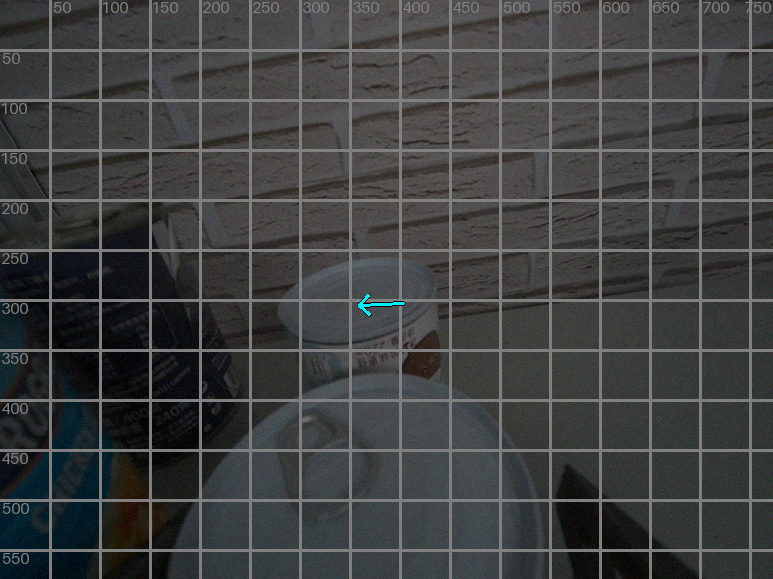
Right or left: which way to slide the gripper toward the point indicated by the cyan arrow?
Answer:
left
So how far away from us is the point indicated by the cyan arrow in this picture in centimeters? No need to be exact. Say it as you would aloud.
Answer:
fifteen centimetres
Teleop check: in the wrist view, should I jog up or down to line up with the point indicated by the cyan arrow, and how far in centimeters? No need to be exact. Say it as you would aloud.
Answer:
up: two centimetres
